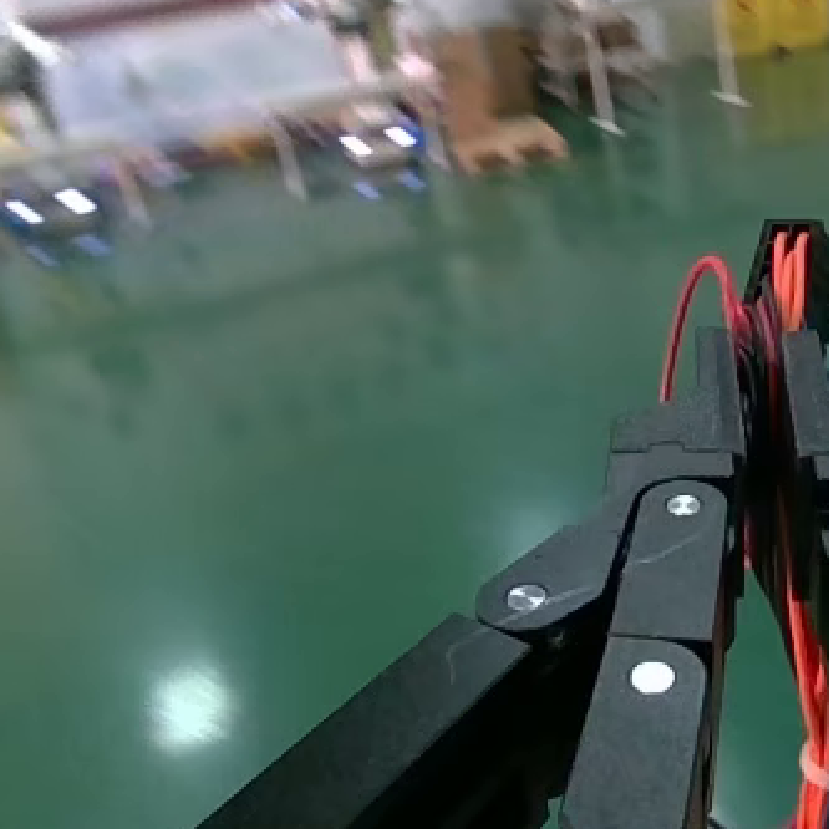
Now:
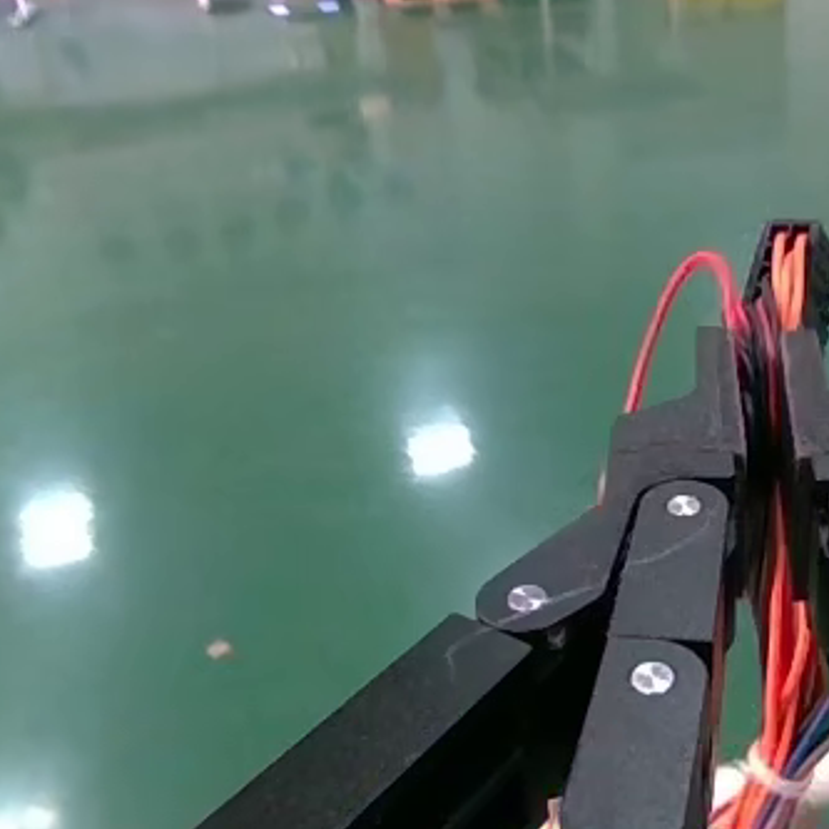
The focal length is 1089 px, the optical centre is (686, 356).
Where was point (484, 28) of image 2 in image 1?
[558, 183]
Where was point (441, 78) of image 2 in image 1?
[522, 233]
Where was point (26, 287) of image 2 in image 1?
[152, 477]
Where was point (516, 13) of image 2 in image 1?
[587, 165]
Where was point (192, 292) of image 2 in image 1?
[302, 467]
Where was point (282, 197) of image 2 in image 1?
[380, 367]
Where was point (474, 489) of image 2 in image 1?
hidden
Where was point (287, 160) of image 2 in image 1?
[382, 331]
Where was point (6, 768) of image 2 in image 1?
out of view
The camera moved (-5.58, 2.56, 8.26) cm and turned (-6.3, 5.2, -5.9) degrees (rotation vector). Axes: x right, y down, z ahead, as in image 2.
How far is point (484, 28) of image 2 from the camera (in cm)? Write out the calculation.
In image 1: (558, 183)
Lens distortion: small
Corrected for the turn = (558, 183) rotated by (6.3, -5.2, 5.9) degrees = (478, 36)
Parallax in y = 36 − 28 = 8 px, too small to triangulate
Depth ≈ 628.1 cm
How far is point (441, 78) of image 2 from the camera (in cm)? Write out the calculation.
In image 1: (522, 233)
Lens distortion: small
Corrected for the turn = (522, 233) rotated by (6.3, -5.2, 5.9) degrees = (435, 84)
Parallax in x = 435 − 441 = -6 px, too small to triangulate
Depth ≈ 522.9 cm
